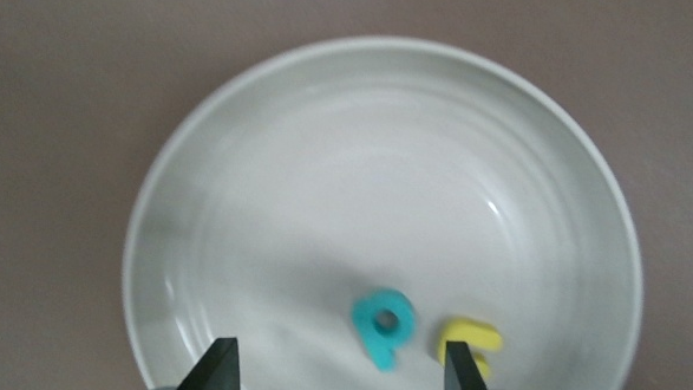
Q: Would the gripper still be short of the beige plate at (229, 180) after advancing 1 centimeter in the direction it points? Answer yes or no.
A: yes
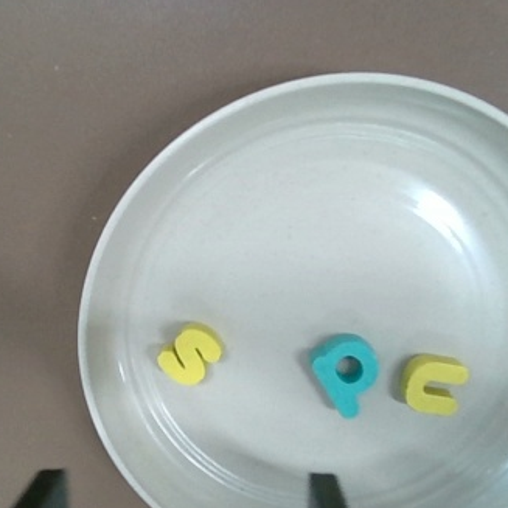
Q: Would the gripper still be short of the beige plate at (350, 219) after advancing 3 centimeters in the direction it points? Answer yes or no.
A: yes
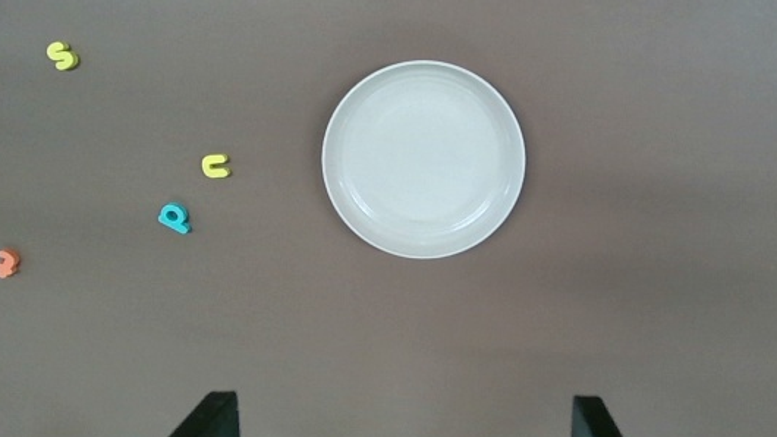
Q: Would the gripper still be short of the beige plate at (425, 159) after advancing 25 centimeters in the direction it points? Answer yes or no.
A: yes
